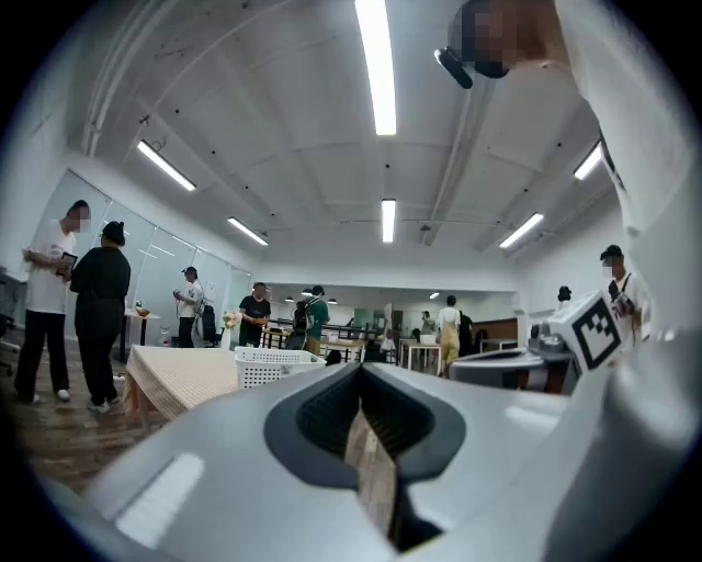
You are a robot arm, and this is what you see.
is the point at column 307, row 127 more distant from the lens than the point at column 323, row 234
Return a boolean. False
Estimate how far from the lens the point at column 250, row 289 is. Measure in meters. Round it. About 4.6 meters.
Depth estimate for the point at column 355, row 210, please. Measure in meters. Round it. 3.7 meters from the camera.
